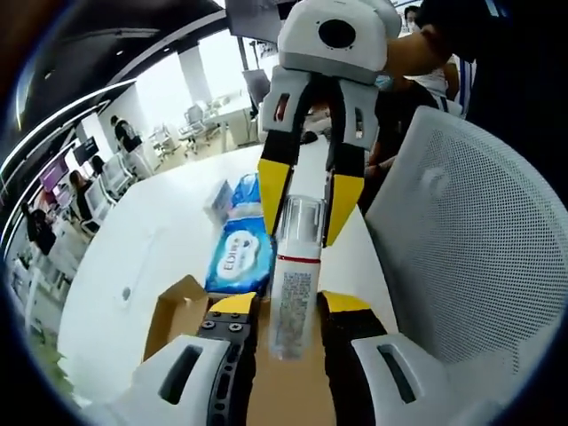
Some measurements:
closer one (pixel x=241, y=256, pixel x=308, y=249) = pixel x=308, y=249
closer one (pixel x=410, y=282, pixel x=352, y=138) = pixel x=352, y=138
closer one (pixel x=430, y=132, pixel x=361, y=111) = pixel x=361, y=111
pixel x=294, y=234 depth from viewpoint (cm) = 11.5
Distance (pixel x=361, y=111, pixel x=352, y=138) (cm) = 2.5
